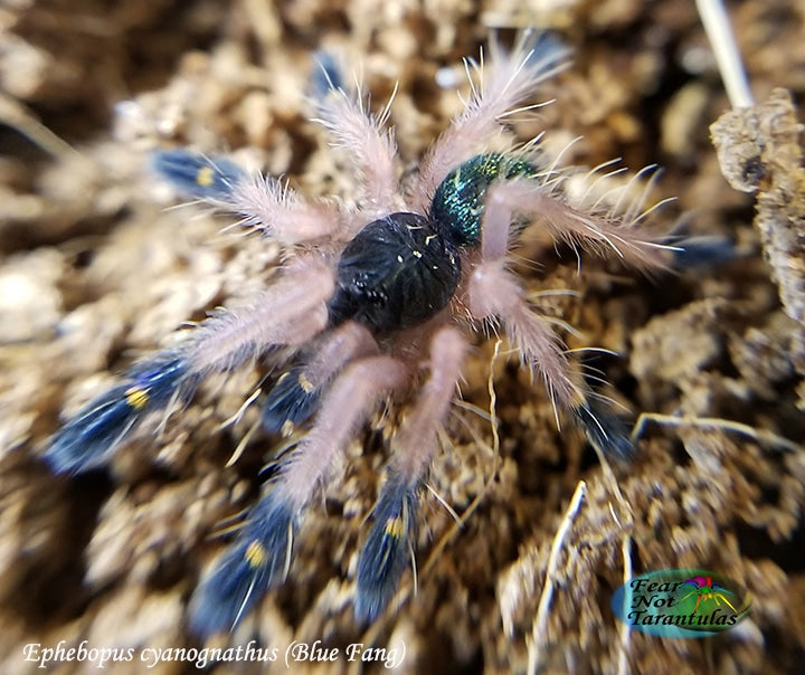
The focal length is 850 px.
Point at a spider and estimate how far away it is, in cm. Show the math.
Pixel: (370, 320)
Opposite edges: (191, 628), (562, 47)
Span in pixels = √((562 − 191)² + (628 − 47)²) = 689 px
True span ≈ 2.5 cm
Distance from the camera = focal length × true span / span in pixels = 850 × 2.5 / 689 = 3.1 cm
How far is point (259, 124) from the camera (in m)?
0.035
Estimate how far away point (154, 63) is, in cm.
3.6
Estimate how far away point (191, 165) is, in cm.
3.3
